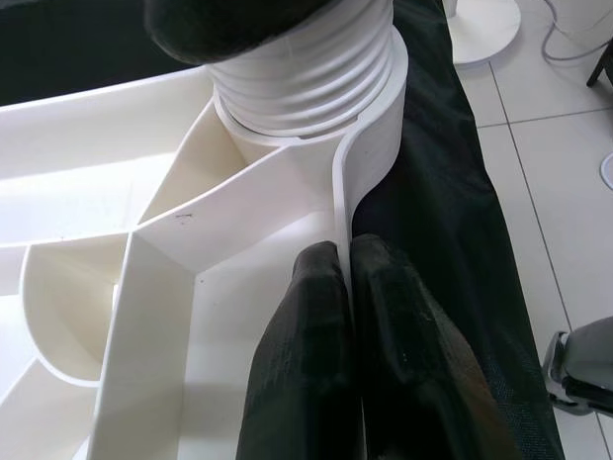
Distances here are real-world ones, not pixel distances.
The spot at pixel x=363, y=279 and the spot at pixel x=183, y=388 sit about 88 millimetres from each other.
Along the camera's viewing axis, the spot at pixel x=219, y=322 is 139 millimetres out.
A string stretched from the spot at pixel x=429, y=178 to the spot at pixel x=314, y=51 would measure 75 millimetres.
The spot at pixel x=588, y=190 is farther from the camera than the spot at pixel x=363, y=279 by 731 millimetres.
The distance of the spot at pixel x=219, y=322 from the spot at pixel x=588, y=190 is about 899 millimetres.
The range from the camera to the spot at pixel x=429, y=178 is 139 millimetres.
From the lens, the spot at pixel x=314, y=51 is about 78 millimetres away.
